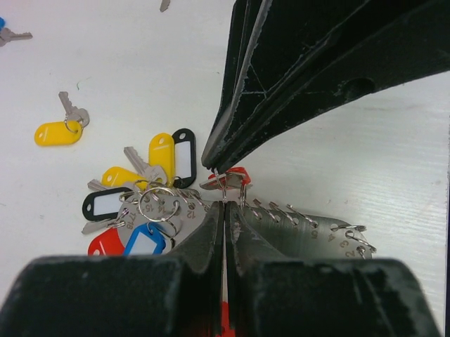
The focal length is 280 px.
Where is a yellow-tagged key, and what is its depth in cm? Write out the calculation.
Pixel: (50, 133)
Endpoints: (57, 122), (59, 145)
Apparent size = √((59 - 57)² + (145 - 122)²) = 23 px
Physical size ≈ 2.1 cm
Distance = focal length · physical size / apparent size = 280 · 2.1 / 23 = 25.6 cm
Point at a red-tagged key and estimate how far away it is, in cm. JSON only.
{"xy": [107, 243], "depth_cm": 19.3}
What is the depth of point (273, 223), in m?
0.15
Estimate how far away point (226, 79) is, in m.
0.13
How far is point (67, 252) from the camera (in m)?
0.20
